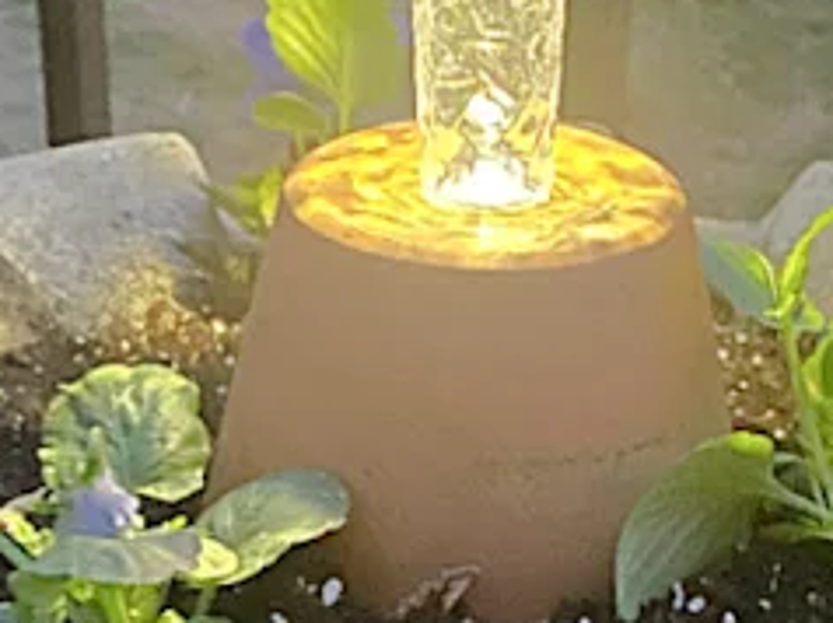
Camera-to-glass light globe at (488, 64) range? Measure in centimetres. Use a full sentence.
The camera sees the glass light globe at (488, 64) at a depth of 85.3 cm.
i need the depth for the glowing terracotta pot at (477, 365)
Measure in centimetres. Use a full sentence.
The z-distance from the camera to the glowing terracotta pot at (477, 365) is 80.4 cm.
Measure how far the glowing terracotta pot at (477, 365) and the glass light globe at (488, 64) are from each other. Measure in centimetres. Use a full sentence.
A string stretched from the glowing terracotta pot at (477, 365) to the glass light globe at (488, 64) would measure 8.9 cm.
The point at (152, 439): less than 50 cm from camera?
No
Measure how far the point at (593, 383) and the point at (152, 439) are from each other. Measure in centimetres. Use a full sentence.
Taking depth into account, the point at (593, 383) and the point at (152, 439) are 10.3 cm apart.
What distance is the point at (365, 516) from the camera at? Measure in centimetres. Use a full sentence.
The range from the camera to the point at (365, 516) is 82.8 cm.
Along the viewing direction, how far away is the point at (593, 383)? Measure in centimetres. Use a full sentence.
The camera's distance to the point at (593, 383) comes out to 81.4 cm.
